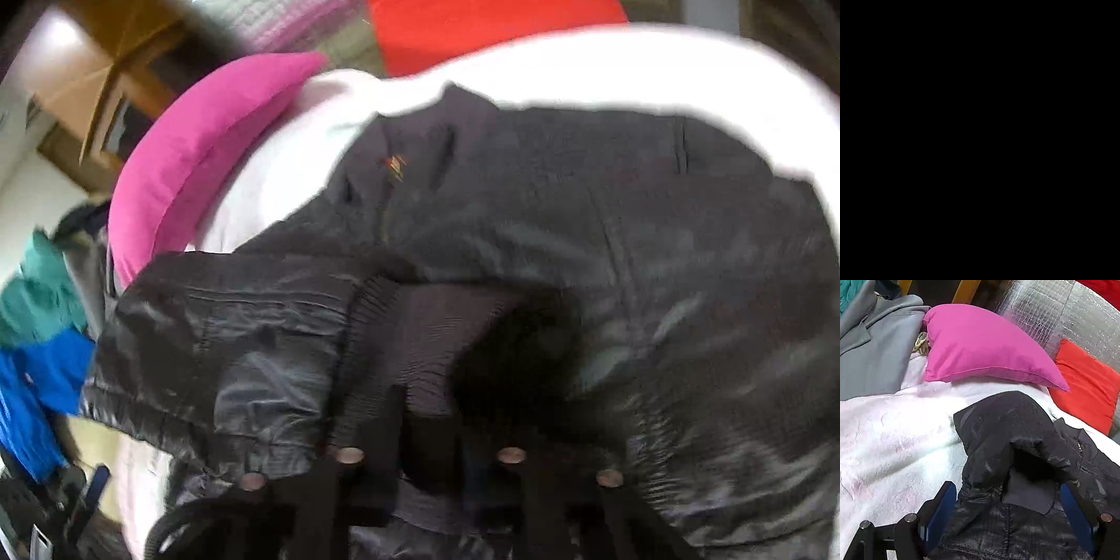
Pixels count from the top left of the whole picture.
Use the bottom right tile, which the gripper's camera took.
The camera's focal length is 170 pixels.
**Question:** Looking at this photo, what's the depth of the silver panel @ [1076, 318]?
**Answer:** 609 mm

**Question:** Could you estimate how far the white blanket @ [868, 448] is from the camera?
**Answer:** 217 mm

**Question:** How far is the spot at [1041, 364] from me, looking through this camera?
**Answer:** 387 mm

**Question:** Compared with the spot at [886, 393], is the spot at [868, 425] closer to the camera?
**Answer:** yep

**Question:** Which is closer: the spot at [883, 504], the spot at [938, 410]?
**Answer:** the spot at [883, 504]

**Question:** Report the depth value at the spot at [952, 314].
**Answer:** 343 mm

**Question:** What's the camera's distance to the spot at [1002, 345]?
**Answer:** 333 mm

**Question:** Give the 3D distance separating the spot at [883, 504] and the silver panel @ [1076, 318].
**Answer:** 929 mm

